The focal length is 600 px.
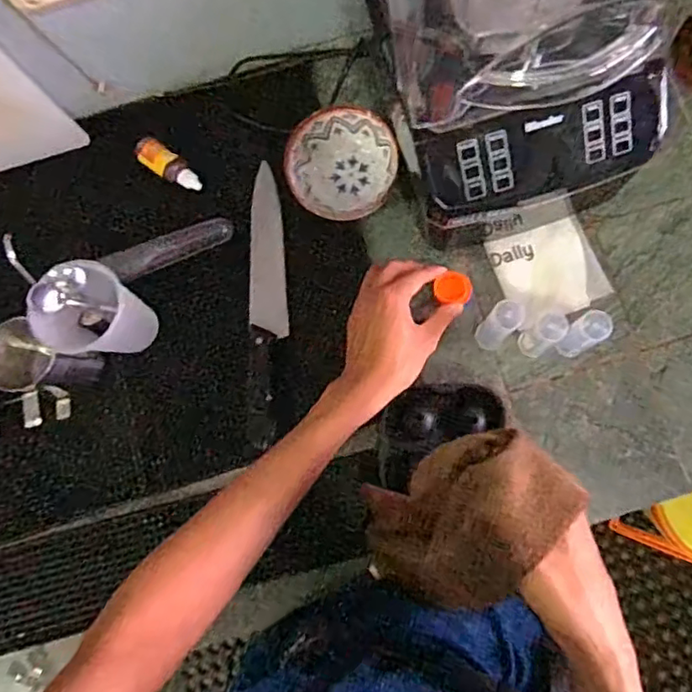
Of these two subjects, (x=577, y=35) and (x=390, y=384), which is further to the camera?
(x=390, y=384)

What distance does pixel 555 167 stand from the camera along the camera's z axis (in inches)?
19.62

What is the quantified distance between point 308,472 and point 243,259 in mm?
275

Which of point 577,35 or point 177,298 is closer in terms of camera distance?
point 577,35

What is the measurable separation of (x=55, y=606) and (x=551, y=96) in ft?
2.328

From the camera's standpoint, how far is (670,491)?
1.978 ft

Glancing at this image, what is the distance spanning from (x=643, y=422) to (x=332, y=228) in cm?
40.3

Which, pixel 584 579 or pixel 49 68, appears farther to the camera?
pixel 49 68

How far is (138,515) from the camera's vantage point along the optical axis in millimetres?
705

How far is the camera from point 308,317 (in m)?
0.683

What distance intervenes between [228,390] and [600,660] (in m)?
0.447

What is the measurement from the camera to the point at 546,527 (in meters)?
0.387

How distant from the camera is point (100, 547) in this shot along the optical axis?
2.314ft

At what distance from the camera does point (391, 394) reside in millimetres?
551

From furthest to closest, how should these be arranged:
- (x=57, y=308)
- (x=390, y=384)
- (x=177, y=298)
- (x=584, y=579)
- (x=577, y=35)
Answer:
(x=177, y=298) > (x=57, y=308) > (x=390, y=384) > (x=577, y=35) > (x=584, y=579)

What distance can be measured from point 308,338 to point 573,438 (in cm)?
30.6

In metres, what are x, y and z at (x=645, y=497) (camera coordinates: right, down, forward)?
(0.310, 0.152, 0.603)

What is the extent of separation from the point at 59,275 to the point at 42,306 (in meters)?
0.034

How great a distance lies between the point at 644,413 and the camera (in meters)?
0.615

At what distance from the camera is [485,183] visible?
1.649 feet

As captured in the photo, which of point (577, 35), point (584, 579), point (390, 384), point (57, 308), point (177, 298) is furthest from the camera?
point (177, 298)

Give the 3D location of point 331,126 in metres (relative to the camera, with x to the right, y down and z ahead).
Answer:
(-0.013, -0.249, 0.660)

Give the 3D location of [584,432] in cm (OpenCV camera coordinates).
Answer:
(25.6, 8.8, 62.5)
